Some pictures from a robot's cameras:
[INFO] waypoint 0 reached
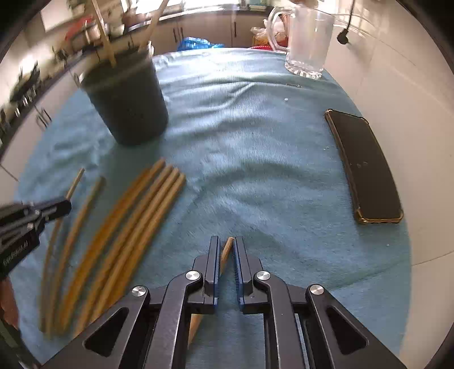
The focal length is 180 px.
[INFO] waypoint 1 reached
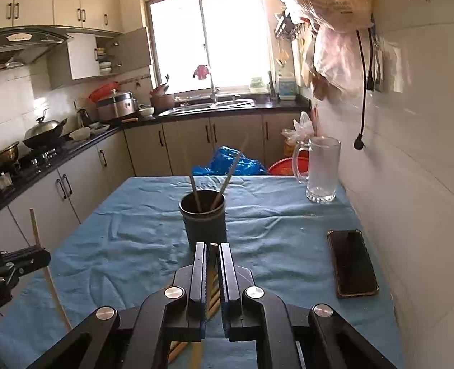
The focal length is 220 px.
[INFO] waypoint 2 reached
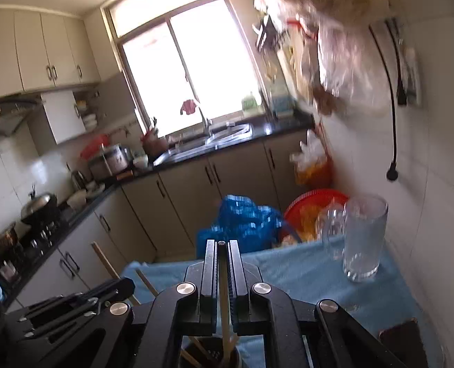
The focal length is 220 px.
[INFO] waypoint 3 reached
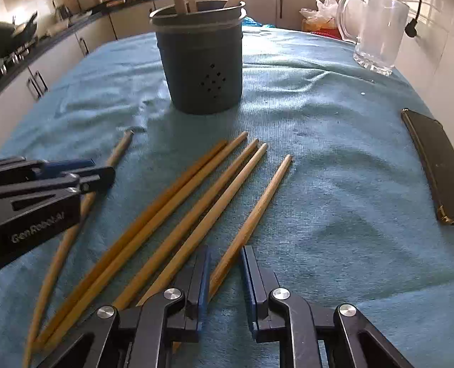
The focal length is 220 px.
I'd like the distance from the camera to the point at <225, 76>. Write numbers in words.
One hundred seventy-five millimetres
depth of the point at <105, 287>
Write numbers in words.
One hundred fifteen millimetres
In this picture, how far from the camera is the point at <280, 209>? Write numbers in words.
One hundred forty-three millimetres
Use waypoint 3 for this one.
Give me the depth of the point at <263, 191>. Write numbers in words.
One hundred fifty-one millimetres
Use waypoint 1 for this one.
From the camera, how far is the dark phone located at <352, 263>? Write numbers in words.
Three hundred twenty-eight millimetres
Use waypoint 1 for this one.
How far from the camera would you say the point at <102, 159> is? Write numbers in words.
One thousand three hundred fifty-six millimetres
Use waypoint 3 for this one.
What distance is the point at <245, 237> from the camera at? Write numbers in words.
One hundred thirty millimetres
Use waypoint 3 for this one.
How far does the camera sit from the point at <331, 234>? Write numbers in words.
One hundred thirty millimetres
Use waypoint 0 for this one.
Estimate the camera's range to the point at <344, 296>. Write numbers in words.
One hundred two millimetres
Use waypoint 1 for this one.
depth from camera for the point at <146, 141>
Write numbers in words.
One thousand six hundred thirty-four millimetres
